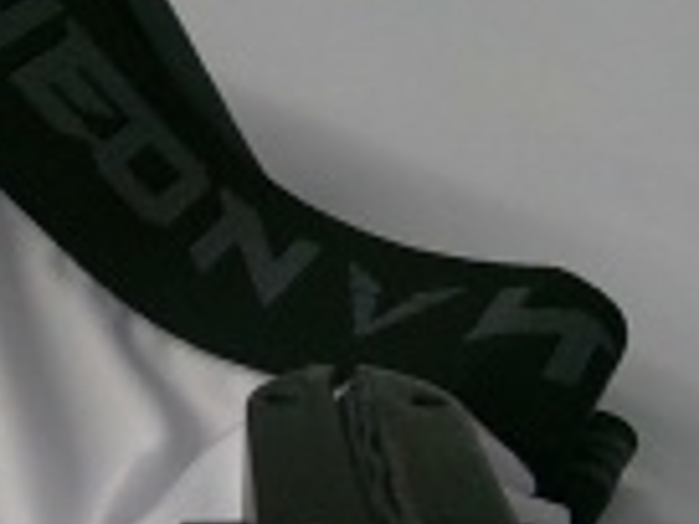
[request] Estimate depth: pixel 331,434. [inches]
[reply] 3.7 inches
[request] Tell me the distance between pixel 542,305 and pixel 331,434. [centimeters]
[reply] 6.4 centimeters
